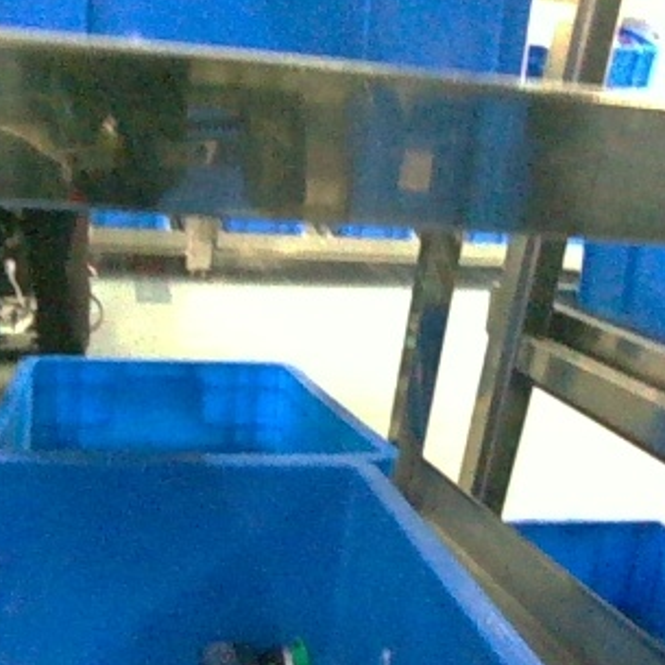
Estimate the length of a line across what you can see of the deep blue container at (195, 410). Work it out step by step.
Real size ~ 33.1 cm
Endpoints: (3, 401), (355, 418)
Size in pixels = sqrt((355 - 3)**2 + (418 - 401)**2) = 352 px
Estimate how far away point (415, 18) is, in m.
0.66
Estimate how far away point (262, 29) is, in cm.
63.4
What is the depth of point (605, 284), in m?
1.08
